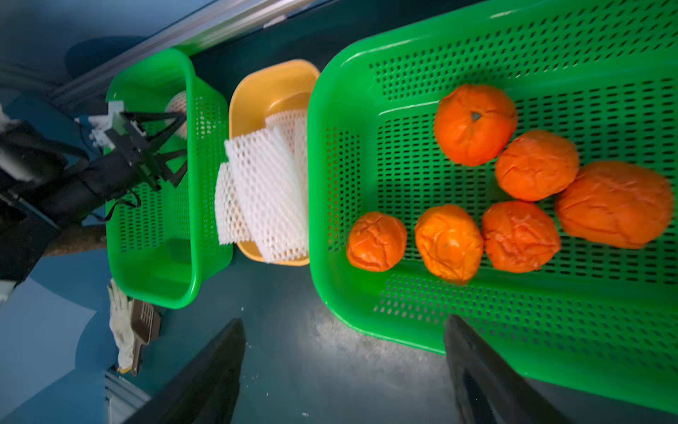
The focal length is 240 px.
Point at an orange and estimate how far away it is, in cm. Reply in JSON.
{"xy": [537, 164], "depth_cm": 19.5}
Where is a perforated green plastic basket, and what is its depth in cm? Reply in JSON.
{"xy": [580, 323], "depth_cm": 20.1}
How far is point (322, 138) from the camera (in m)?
0.26
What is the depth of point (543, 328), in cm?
20.1
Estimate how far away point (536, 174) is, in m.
0.20
